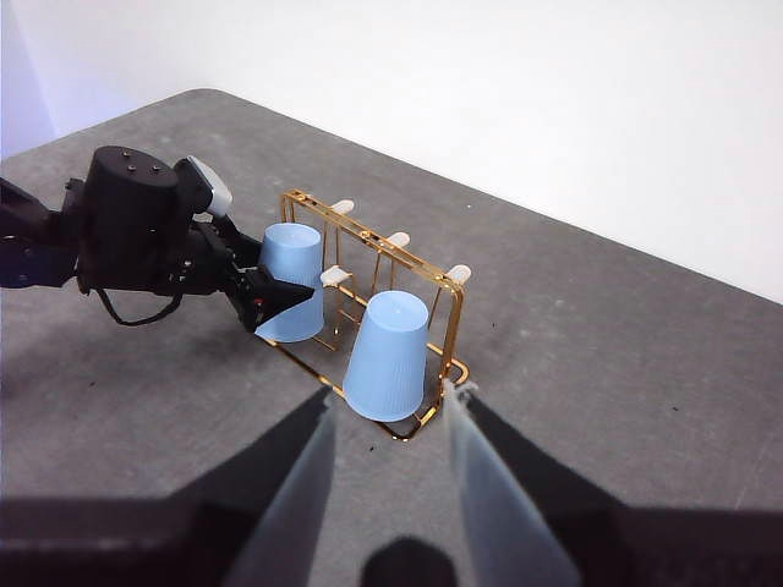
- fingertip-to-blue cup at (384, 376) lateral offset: left: 1.4cm
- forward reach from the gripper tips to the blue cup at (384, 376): 31.4cm
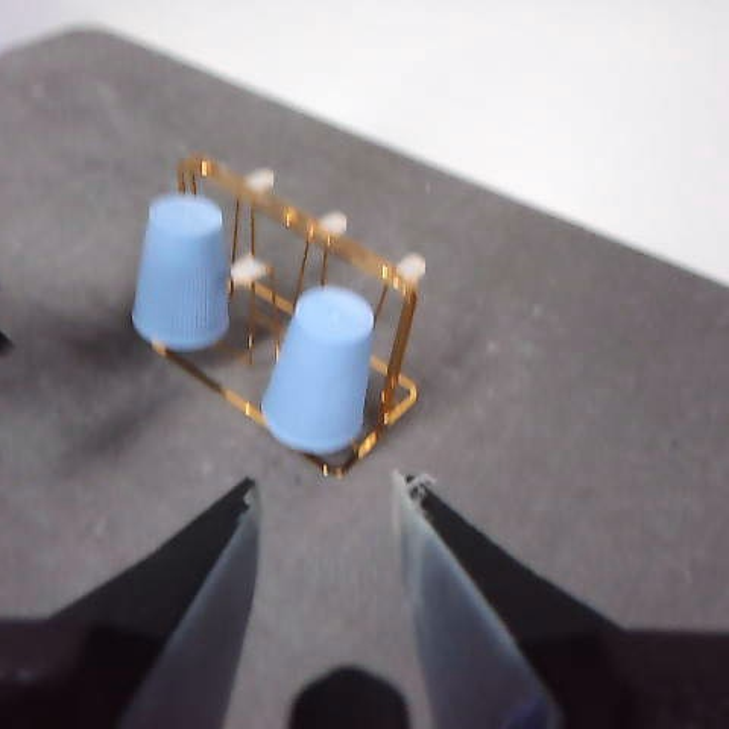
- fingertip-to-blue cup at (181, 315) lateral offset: left: 12.6cm
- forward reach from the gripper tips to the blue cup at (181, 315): 40.8cm
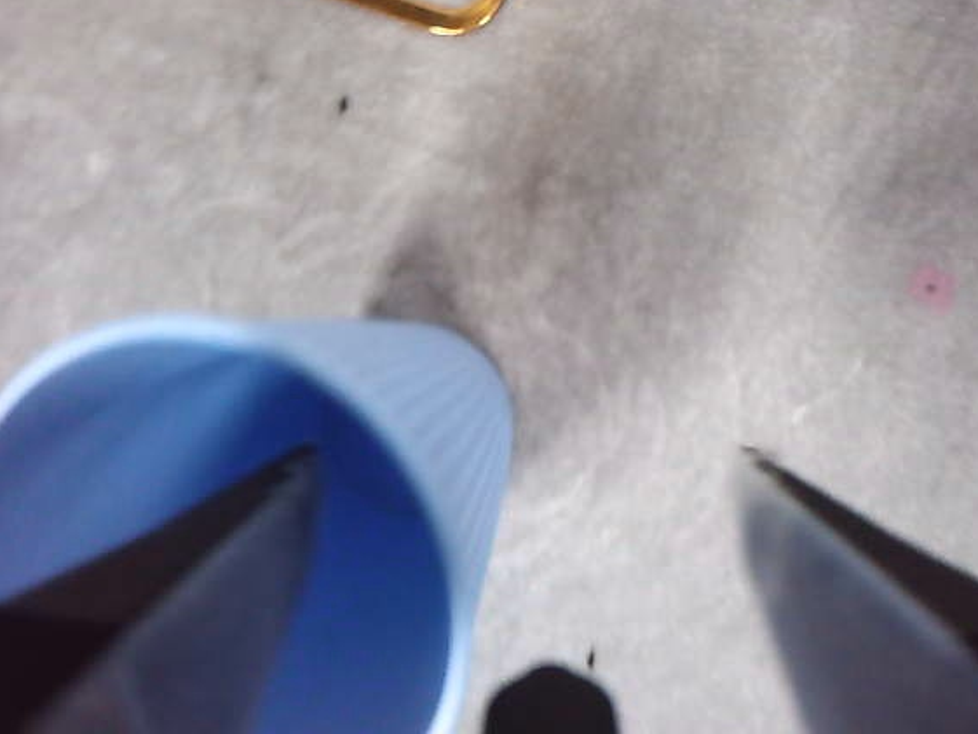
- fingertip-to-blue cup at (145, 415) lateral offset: left: 7.9cm
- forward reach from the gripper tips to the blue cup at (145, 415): 2.6cm
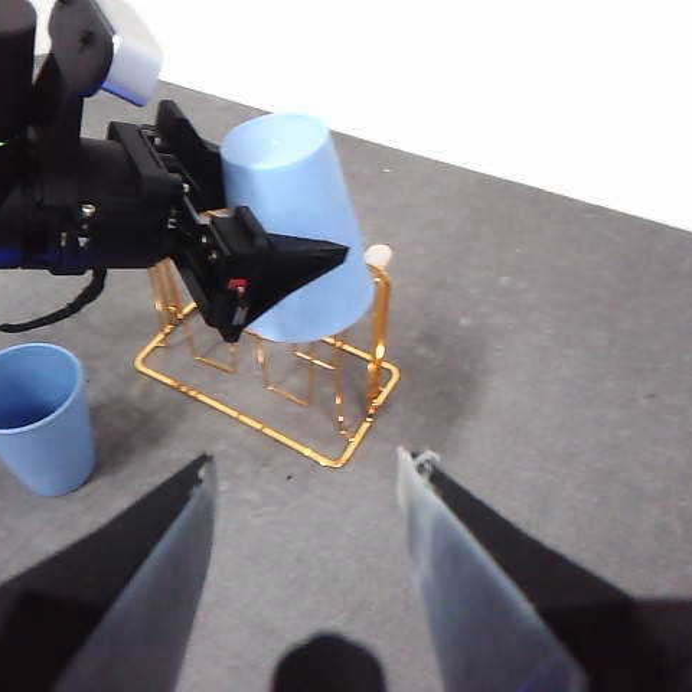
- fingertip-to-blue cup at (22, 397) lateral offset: left: 23.3cm
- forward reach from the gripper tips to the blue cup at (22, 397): 34.8cm
